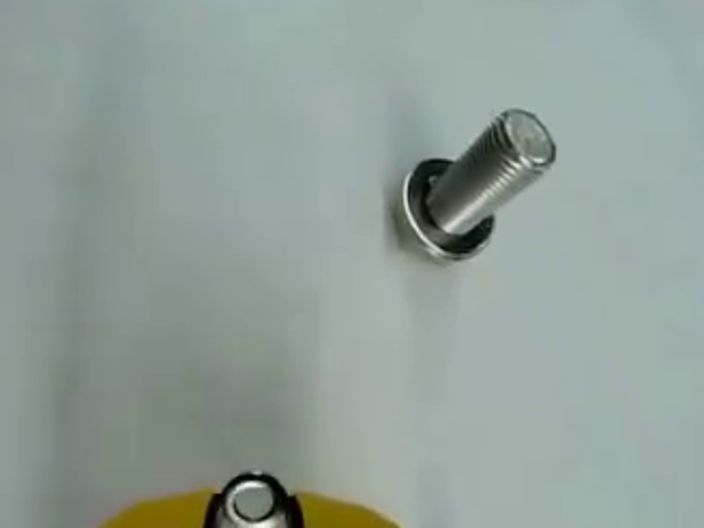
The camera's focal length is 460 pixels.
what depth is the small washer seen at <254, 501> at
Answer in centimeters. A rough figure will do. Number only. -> 12
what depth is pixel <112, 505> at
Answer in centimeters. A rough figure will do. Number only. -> 12
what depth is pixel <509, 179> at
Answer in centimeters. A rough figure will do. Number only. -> 12
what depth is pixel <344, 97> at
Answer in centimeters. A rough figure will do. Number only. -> 18
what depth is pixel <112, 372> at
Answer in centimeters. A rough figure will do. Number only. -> 13
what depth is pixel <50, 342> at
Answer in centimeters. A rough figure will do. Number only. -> 12
